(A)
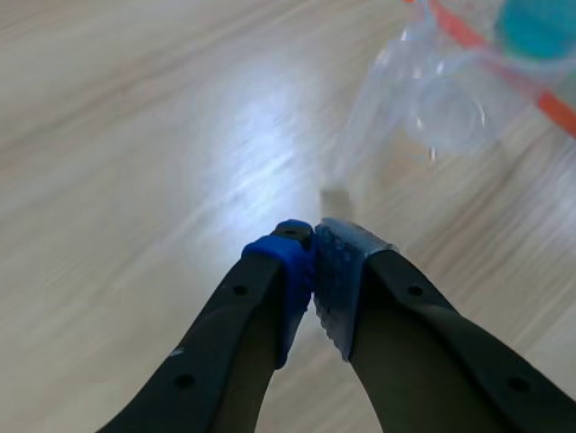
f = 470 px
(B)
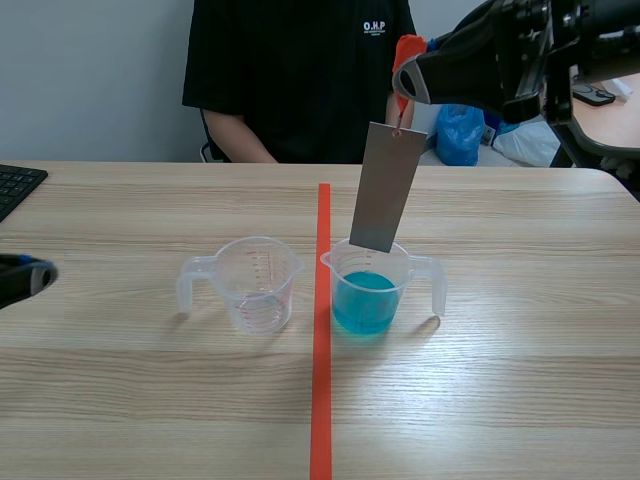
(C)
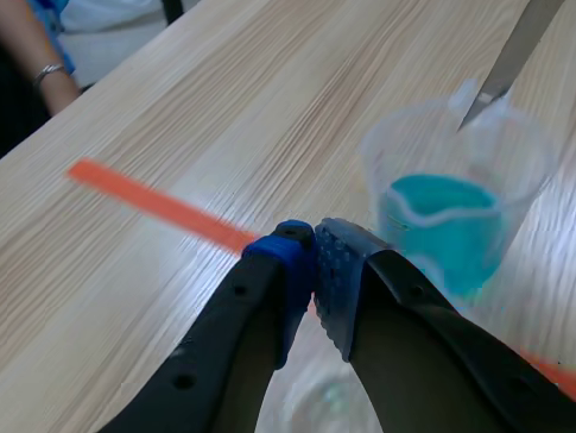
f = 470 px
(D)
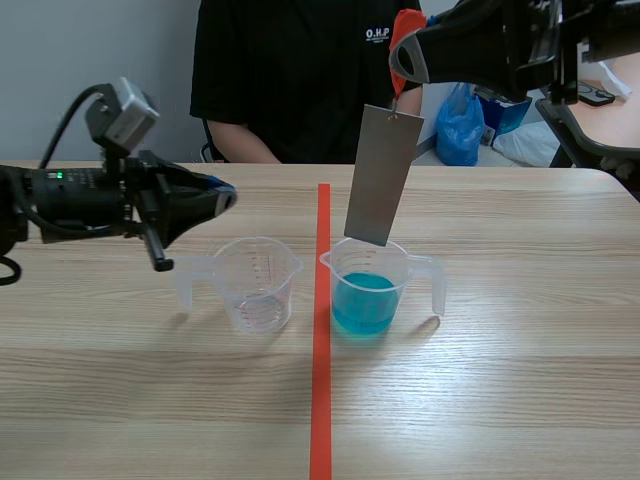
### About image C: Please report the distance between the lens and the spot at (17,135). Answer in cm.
54

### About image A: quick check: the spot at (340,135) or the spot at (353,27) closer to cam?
spot at (340,135)

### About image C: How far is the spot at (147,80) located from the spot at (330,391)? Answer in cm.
34

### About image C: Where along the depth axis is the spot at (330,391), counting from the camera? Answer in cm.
26

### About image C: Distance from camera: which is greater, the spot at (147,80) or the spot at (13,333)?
spot at (147,80)

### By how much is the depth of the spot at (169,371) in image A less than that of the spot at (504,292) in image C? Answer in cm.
23

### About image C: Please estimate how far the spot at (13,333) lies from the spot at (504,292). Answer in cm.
31

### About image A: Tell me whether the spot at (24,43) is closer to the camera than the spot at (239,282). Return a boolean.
False

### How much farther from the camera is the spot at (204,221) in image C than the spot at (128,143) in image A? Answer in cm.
7

